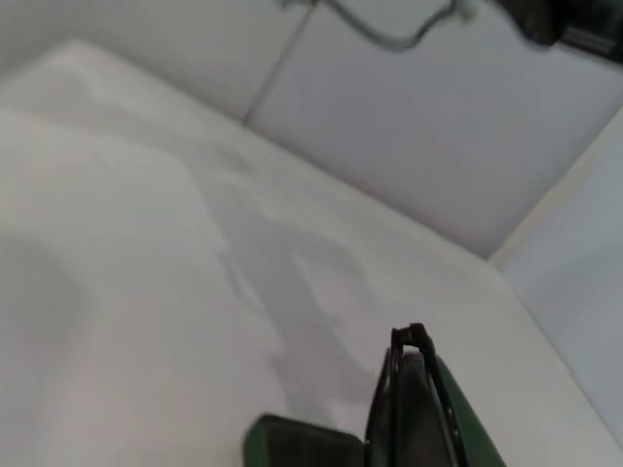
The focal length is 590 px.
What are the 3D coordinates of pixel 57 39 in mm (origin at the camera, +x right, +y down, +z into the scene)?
(-246, -185, 561)

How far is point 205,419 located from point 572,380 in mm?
421

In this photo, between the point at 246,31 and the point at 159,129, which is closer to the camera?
the point at 159,129

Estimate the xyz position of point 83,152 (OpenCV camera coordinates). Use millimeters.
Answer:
(-163, -58, 412)

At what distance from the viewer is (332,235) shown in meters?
0.533

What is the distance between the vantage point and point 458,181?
2.358 feet

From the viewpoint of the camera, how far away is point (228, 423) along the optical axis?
282 millimetres

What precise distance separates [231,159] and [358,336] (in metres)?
0.225

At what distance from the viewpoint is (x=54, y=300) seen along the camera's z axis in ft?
0.932

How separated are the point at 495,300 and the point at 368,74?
0.282 meters

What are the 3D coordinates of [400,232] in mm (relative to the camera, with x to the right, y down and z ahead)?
(91, -4, 651)

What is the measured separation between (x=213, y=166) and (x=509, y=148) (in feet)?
1.223

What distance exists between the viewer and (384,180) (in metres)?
0.710

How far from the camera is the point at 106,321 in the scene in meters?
0.291

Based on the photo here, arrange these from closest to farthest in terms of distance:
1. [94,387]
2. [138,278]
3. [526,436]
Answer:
[94,387] → [138,278] → [526,436]

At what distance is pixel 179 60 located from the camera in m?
0.625

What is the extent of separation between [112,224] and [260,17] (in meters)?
0.337

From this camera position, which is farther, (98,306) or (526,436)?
(526,436)

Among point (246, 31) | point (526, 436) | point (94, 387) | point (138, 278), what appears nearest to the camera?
point (94, 387)

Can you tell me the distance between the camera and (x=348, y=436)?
0.299 m

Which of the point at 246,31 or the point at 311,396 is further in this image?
the point at 246,31

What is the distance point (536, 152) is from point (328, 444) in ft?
1.752

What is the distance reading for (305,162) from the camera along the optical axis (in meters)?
0.658
